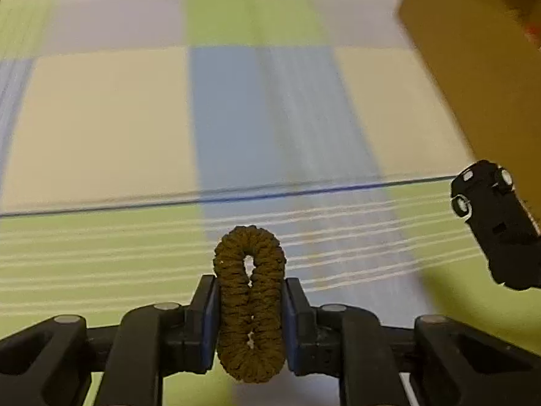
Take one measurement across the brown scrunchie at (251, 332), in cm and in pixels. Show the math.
Real size ≈ 5.4 cm
Edges: (249, 226), (249, 382)
Size in the image = 382 - 226 = 156 px
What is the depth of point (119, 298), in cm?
27.1
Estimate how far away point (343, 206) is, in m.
0.340
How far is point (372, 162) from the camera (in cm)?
37.0
